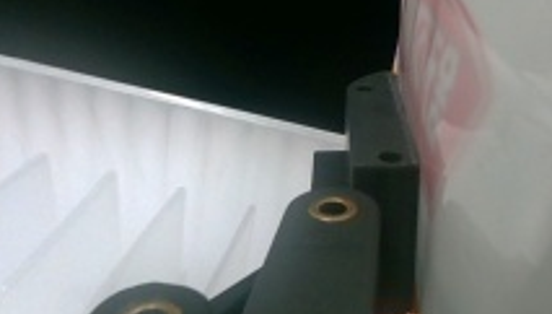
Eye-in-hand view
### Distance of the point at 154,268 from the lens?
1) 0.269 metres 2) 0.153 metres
1

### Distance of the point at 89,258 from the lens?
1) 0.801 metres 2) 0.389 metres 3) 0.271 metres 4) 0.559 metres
3

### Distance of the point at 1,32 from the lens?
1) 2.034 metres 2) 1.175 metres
2

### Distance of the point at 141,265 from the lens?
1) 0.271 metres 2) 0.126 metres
1

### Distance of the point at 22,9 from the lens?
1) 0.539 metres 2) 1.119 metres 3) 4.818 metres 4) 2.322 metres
2

